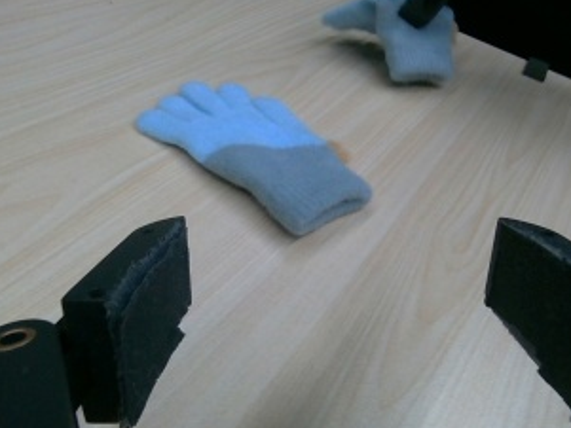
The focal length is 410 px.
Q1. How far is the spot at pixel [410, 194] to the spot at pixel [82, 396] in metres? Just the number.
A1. 0.199

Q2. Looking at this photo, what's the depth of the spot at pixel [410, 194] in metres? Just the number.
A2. 0.232

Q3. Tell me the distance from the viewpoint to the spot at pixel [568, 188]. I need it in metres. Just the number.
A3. 0.260

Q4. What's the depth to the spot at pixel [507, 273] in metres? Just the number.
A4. 0.088

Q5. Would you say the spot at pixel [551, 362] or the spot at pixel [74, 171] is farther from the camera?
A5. spot at pixel [74, 171]

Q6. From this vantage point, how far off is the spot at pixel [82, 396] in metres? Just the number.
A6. 0.067

